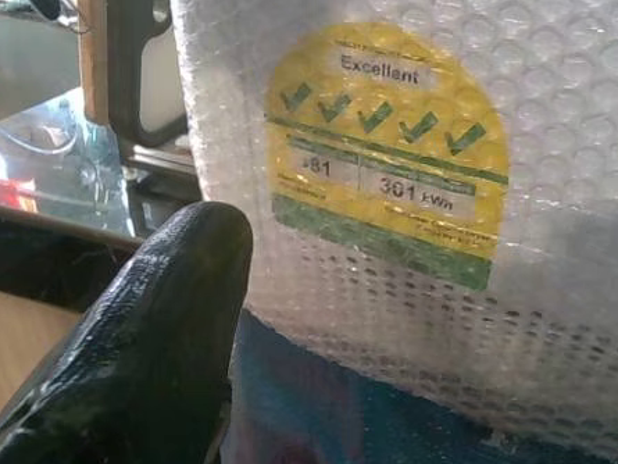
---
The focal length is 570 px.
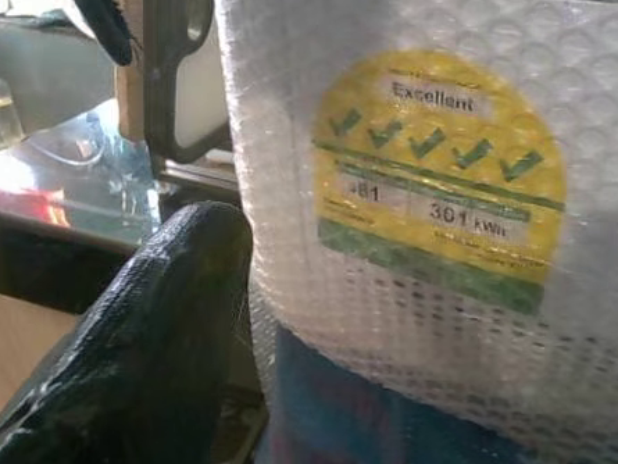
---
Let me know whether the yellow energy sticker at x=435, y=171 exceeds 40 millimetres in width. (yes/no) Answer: Yes.
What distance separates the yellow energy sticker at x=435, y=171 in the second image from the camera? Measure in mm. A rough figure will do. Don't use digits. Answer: One hundred seventy-one millimetres.
